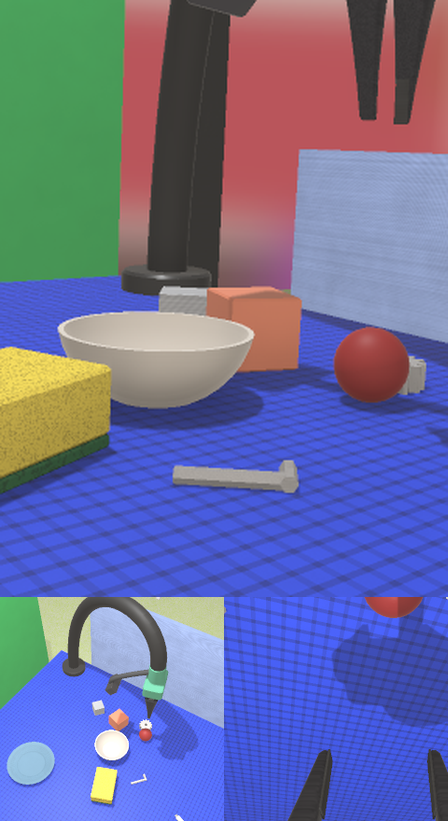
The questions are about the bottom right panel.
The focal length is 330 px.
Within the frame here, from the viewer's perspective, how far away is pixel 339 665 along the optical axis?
0.991ft

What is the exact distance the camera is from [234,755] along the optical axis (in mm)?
433

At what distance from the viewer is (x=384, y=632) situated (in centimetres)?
26.9

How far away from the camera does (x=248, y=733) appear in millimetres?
395

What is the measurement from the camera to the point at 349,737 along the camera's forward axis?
1.252 ft

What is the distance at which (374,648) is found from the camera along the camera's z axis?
28.3 centimetres
